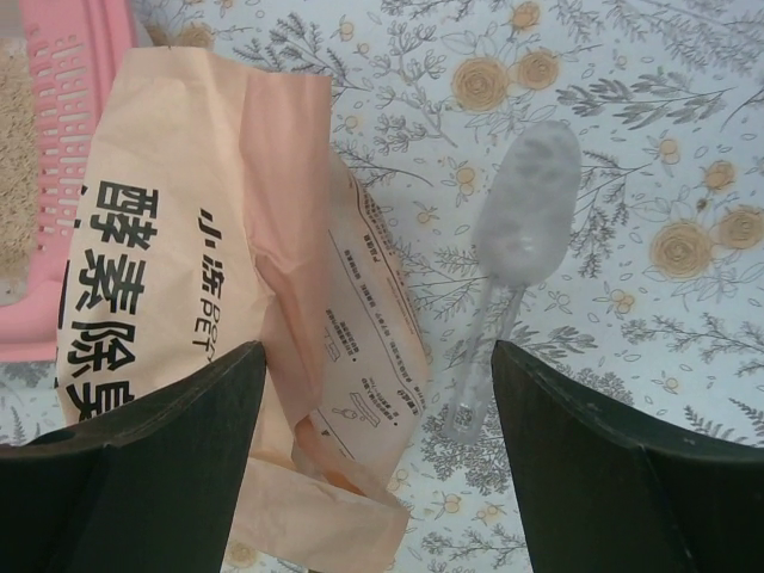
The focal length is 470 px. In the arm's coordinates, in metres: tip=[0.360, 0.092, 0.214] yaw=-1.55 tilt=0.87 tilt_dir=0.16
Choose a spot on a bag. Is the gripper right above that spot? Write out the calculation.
Bag: at (203, 256)
Going straight down, the gripper lands at: (425, 313)
Offset right in the picture: about -0.067 m
Offset up in the picture: about 0.032 m
Picture right, in the arm's axes = (cos(yaw), sin(yaw)) = (cos(-1.55), sin(-1.55)) = (0.021, -1.000)
Picture up, in the arm's axes = (-sin(yaw), cos(yaw)) = (1.000, 0.021)
Move = offset right * picture right + offset up * picture up = -0.067 * (0.021, -1.000) + 0.032 * (1.000, 0.021) = (0.031, 0.068) m
New position = tip + move = (0.360, 0.092) + (0.031, 0.068) = (0.391, 0.160) m
Distance to move = sqrt(0.031^2 + 0.068^2) = 0.075 m
Lined up (within 0.02 m)? 0.075 >= 0.02, so no
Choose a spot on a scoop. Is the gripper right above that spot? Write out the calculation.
Scoop: at (521, 238)
Going straight down, the gripper lands at: (425, 313)
Offset right in the picture: about 0.069 m
Offset up in the picture: about 0.055 m
Picture right, in the arm's axes = (cos(yaw), sin(yaw)) = (cos(-1.55), sin(-1.55)) = (0.021, -1.000)
Picture up, in the arm's axes = (-sin(yaw), cos(yaw)) = (1.000, 0.021)
Move = offset right * picture right + offset up * picture up = 0.069 * (0.021, -1.000) + 0.055 * (1.000, 0.021) = (0.056, -0.068) m
New position = tip + move = (0.360, 0.092) + (0.056, -0.068) = (0.416, 0.024) m
Distance to move = sqrt(0.056^2 + (-0.068)^2) = 0.088 m
Lined up (within 0.02 m)? 0.088 >= 0.02, so no
